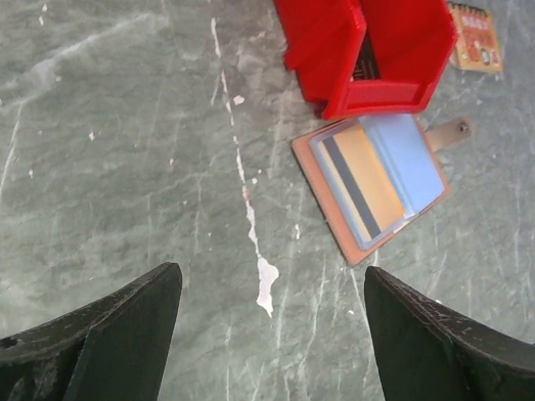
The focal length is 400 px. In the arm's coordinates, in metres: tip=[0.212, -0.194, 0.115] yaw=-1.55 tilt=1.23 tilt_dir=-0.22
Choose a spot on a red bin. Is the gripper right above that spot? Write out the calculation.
Red bin: pixel (391, 17)
Going straight down, the gripper lands at: (180, 299)
Offset right in the picture ≈ 0.158 m
Offset up in the picture ≈ 0.252 m
Picture right, in the arm's axes = (cos(yaw), sin(yaw)) = (cos(-1.55), sin(-1.55)) = (0.021, -1.000)
Picture up, in the arm's axes = (-sin(yaw), cos(yaw)) = (1.000, 0.021)
Move = offset right · picture right + offset up · picture up = 0.158 · (0.021, -1.000) + 0.252 · (1.000, 0.021) = (0.255, -0.153) m
Goal = tip + move = (0.212, -0.194) + (0.255, -0.153) = (0.467, -0.347) m
Distance to move = √(0.255² + (-0.153)²) = 0.297 m
Lined up (within 0.02 m)? 0.297 ≥ 0.02, so no
